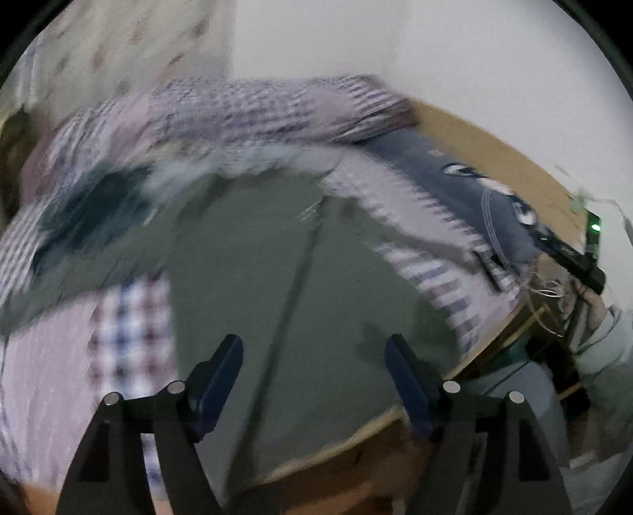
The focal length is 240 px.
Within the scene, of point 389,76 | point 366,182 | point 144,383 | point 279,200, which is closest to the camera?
point 144,383

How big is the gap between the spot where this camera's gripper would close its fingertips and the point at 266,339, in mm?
208

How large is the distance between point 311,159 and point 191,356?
0.758m

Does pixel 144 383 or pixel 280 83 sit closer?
pixel 144 383

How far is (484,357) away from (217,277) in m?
1.041

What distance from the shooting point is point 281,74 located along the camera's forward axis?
3.395ft

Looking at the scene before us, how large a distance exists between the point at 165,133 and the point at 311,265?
75.5 centimetres

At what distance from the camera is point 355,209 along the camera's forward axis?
678mm

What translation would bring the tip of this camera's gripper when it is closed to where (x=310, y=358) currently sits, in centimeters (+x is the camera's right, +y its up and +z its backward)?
(-0.1, -8.1, -19.5)

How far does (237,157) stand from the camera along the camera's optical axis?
2.199ft

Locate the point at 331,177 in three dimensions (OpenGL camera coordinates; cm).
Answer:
(6.9, 34.1, -80.4)

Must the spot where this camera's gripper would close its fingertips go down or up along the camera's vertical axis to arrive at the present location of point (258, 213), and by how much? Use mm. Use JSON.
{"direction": "up", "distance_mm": 166}

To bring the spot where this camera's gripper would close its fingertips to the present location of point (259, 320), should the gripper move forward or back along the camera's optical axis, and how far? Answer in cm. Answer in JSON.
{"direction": "forward", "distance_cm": 20.6}

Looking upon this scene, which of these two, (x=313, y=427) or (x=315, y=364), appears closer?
(x=313, y=427)

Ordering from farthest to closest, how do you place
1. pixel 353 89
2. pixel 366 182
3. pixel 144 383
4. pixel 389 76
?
pixel 389 76
pixel 353 89
pixel 366 182
pixel 144 383

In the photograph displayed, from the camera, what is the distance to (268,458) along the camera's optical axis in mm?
227

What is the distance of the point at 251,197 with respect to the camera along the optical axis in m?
0.542

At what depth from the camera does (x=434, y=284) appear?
19.89 inches

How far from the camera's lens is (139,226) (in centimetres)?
42.9

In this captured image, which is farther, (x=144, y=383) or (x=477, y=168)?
(x=477, y=168)

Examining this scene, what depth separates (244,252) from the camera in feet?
1.359

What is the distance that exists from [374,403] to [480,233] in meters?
0.716

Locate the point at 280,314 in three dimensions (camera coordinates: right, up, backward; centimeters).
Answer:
(-4.6, -5.8, -35.2)

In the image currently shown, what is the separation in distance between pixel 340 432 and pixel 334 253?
0.316 metres

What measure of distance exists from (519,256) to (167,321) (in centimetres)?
96.8

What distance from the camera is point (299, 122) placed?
34.75 inches

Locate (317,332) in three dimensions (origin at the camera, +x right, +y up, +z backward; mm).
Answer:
(9, -85, -350)
